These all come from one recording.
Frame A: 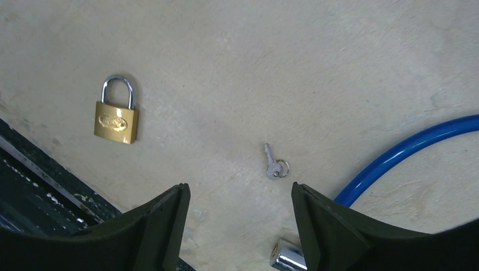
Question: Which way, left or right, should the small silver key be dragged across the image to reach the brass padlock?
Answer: left

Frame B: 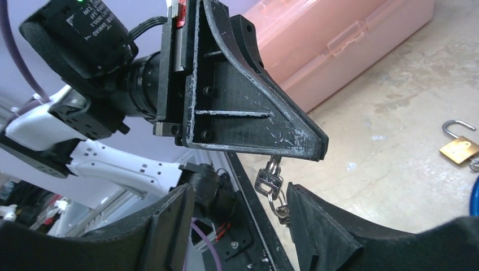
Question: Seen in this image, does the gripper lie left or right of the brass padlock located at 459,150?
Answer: left

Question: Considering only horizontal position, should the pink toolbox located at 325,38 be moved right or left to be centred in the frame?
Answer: left

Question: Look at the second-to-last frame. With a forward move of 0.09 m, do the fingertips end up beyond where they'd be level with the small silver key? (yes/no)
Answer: yes

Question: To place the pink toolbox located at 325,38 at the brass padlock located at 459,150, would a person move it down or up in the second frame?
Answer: down

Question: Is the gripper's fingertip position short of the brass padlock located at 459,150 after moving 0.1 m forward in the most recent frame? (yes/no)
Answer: yes

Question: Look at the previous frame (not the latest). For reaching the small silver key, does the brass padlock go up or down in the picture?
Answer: down

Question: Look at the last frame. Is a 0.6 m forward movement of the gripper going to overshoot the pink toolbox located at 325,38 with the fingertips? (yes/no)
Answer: yes

